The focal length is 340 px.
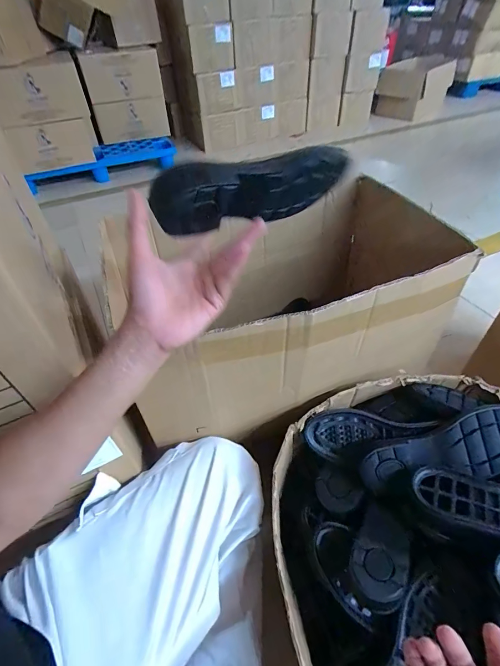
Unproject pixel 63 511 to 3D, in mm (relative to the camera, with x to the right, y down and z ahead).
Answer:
(-275, 262, 503)

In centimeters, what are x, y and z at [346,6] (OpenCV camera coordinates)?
(50.2, -170.4, 178.4)

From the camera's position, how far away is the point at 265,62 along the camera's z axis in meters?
1.862

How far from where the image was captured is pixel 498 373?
761 millimetres

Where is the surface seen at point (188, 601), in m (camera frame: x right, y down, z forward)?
(-0.075, 0.327, 0.416)

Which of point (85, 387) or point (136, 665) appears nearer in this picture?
point (85, 387)

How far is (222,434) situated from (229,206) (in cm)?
41.1

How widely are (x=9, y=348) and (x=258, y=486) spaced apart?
15.88 inches

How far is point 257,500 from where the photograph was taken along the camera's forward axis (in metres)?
0.528

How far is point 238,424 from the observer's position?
620 mm

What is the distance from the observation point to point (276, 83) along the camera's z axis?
6.565 ft

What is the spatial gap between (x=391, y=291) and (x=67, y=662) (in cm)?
55.6

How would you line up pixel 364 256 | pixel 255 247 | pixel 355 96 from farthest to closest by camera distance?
pixel 355 96 → pixel 364 256 → pixel 255 247

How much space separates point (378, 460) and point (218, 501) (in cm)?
24.3

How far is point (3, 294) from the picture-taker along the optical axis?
27.7 cm

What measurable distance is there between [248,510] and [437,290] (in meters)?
0.447

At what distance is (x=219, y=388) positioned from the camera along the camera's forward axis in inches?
20.87

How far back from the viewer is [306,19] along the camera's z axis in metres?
1.765

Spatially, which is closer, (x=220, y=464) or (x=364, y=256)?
(x=220, y=464)

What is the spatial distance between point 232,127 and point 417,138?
1.182 meters

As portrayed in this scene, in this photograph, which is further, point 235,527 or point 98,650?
point 235,527

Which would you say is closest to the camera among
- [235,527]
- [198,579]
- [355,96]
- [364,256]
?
[198,579]
